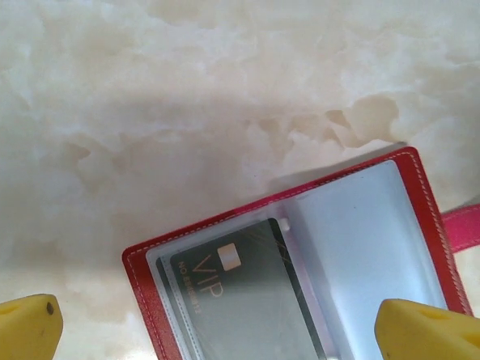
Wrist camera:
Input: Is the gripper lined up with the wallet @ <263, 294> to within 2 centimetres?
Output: Nope
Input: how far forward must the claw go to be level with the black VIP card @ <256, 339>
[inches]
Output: Something like 1.3 inches.
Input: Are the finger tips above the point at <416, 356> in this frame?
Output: Yep.
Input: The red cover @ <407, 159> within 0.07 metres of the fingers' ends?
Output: Nope
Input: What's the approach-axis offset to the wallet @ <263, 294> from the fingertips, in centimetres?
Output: 4.4 centimetres along the approach axis.
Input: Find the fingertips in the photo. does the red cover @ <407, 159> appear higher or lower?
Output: In the photo, the red cover @ <407, 159> appears higher than the fingertips.
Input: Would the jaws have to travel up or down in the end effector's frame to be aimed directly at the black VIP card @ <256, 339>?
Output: Move the gripper down.
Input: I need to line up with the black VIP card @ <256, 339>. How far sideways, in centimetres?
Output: Should be 1.8 centimetres right.
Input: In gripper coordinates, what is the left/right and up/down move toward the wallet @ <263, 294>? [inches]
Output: Shift 0.8 inches right and 1.3 inches down.
